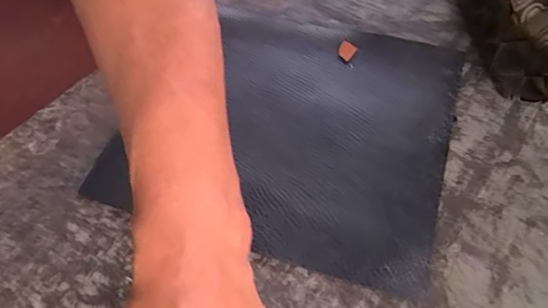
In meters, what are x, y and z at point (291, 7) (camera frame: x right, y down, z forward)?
(0.016, -0.132, 0.400)

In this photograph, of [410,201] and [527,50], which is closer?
[410,201]

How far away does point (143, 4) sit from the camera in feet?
0.694

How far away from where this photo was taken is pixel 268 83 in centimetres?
34.9

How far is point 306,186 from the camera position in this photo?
29.5 centimetres

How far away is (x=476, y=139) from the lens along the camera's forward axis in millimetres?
316

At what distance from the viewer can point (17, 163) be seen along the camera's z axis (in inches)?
12.30

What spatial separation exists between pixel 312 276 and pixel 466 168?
0.131 meters

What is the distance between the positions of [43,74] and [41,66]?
0.111ft

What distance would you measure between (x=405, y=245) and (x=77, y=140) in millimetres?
234

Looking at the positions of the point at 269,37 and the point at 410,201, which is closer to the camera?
the point at 410,201

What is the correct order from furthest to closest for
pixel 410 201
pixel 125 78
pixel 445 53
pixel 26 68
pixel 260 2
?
pixel 26 68 → pixel 260 2 → pixel 445 53 → pixel 410 201 → pixel 125 78

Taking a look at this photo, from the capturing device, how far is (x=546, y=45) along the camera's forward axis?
0.950ft

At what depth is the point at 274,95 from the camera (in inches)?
13.46

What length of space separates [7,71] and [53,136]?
192.0 centimetres

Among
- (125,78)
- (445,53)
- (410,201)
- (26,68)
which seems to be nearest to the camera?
(125,78)

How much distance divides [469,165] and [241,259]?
0.185 metres

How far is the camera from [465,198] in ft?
0.951

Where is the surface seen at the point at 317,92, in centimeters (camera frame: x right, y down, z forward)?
(3.4, -4.7, 34.3)

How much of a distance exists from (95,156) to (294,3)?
8.54 inches

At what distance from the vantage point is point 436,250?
270mm

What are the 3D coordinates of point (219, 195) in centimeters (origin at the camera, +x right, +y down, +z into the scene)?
(-2.4, 1.8, 20.0)

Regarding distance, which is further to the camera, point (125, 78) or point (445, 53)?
point (445, 53)
